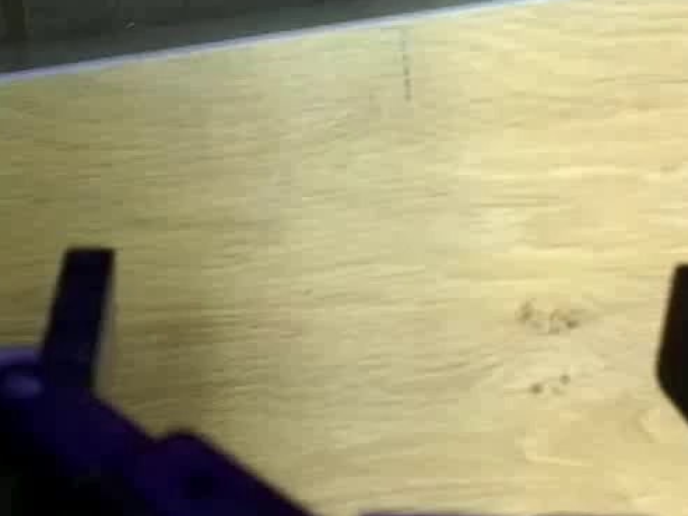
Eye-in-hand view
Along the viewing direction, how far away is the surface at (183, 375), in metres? About 0.368 m
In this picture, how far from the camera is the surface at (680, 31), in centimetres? About 39.1 cm
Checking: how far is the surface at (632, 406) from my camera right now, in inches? About 16.4 in
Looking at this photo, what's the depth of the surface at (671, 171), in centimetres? About 40.2 cm
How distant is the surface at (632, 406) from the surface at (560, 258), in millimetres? About 66 mm
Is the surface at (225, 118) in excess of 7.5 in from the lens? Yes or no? Yes
